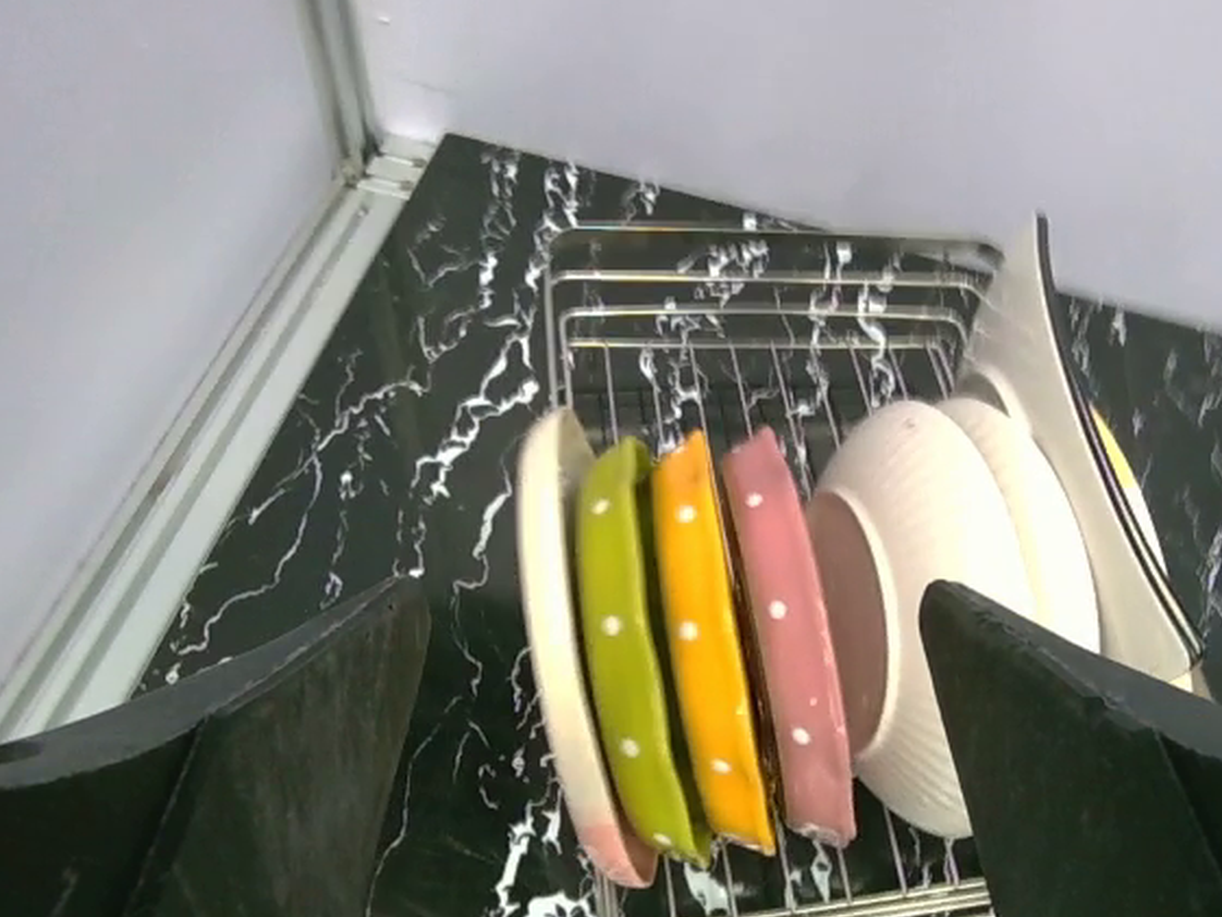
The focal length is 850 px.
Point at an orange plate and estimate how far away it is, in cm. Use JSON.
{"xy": [691, 547], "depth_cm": 32.1}
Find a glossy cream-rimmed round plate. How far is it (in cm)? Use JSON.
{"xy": [554, 456], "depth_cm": 31.7}
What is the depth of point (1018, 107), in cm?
60.7
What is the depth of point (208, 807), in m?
0.080
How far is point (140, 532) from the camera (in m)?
0.503
